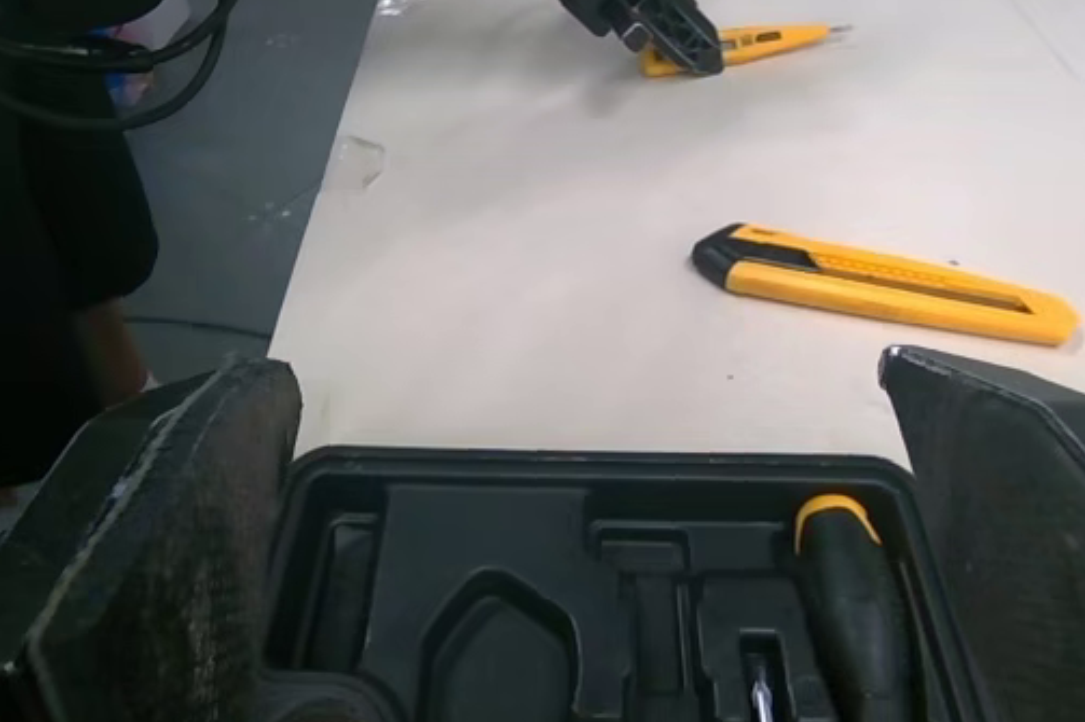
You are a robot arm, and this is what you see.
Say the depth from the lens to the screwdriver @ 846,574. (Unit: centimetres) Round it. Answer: 22 centimetres
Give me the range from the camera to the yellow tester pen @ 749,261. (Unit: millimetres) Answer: 320 millimetres
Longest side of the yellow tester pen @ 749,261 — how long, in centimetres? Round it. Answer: 14 centimetres
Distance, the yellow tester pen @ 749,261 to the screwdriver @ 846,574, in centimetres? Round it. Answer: 13 centimetres
